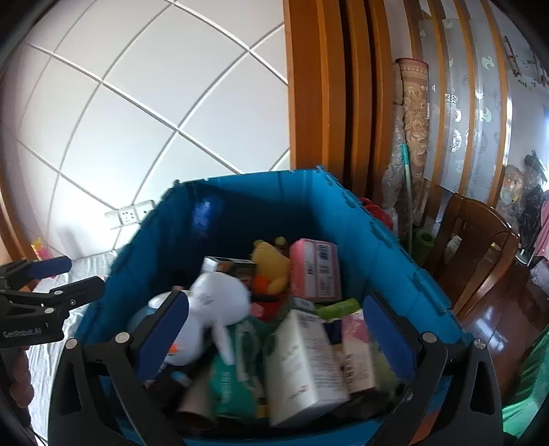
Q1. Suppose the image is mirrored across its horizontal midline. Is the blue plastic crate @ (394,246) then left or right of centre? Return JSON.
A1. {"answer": "right"}

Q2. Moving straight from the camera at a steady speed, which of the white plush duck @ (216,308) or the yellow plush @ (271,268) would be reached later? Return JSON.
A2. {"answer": "the yellow plush"}

